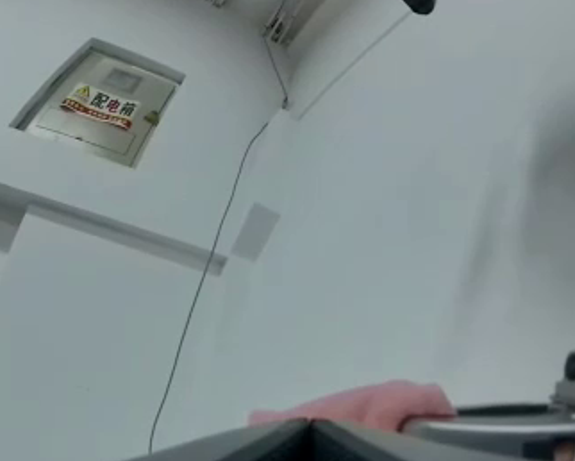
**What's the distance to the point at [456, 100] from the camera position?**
462 millimetres or so.

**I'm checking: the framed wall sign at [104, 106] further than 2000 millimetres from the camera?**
No

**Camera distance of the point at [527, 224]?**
279 millimetres.

